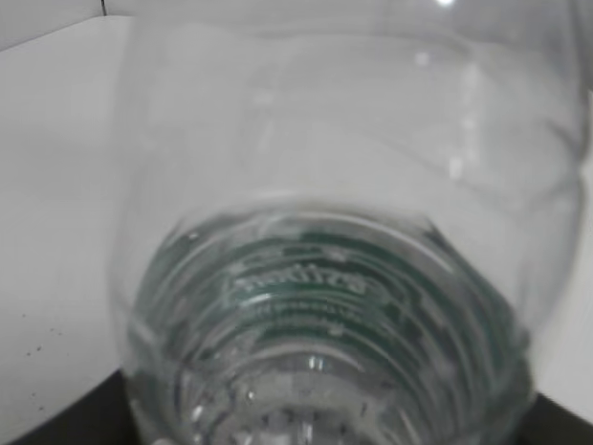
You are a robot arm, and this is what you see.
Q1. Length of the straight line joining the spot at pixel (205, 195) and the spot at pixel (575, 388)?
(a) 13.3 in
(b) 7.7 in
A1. b

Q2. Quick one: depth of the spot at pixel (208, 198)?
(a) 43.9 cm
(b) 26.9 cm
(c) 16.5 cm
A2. b

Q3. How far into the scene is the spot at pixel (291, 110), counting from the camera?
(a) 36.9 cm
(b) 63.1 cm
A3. a

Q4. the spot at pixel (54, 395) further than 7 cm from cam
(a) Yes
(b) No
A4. a

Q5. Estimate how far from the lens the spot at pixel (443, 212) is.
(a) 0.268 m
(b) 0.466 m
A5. a

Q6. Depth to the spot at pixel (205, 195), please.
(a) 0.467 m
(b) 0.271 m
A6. b

